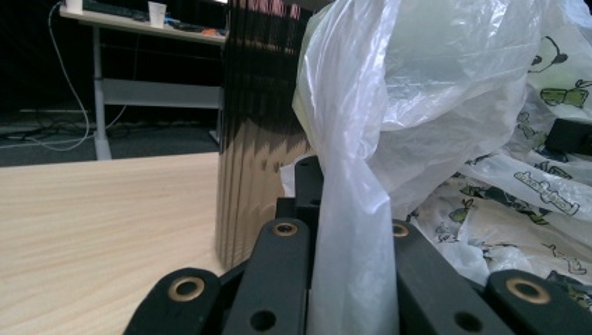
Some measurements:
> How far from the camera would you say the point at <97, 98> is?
roughly 1.677 metres
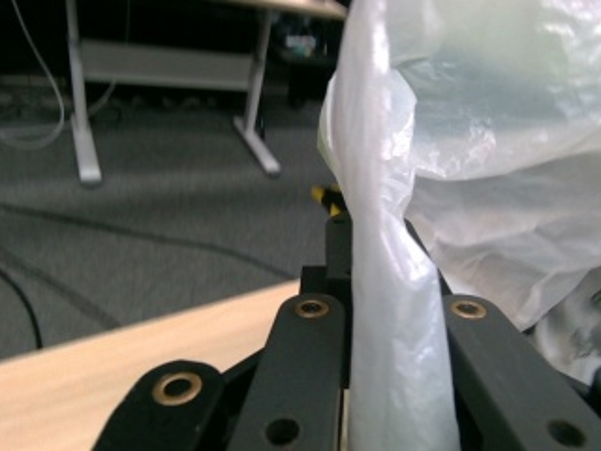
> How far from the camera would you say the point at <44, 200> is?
roughly 1.447 metres
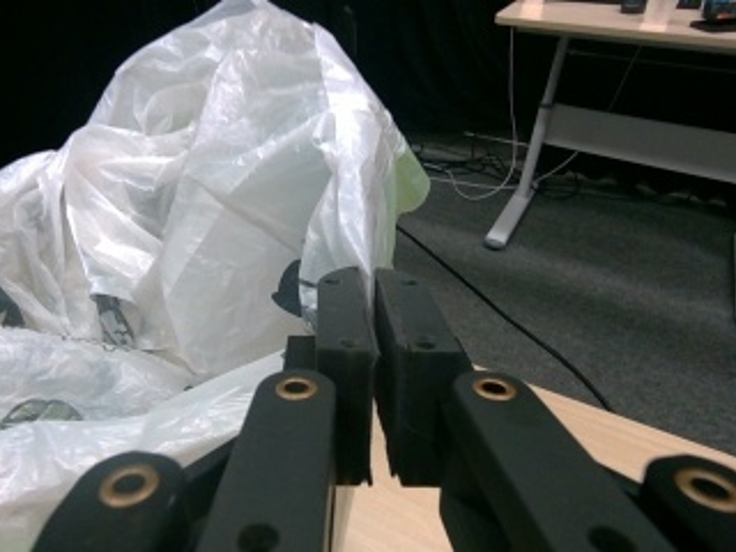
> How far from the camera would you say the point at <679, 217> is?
roughly 2.008 metres
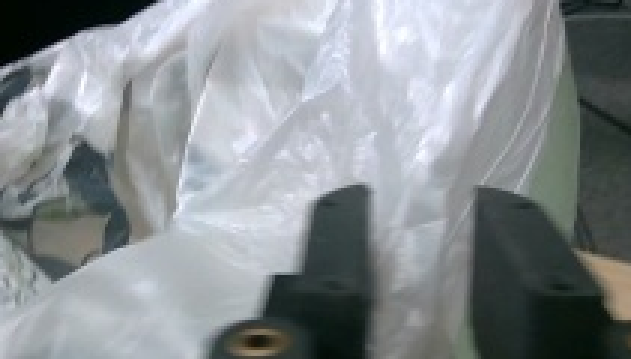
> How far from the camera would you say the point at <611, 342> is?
roughly 0.069 metres
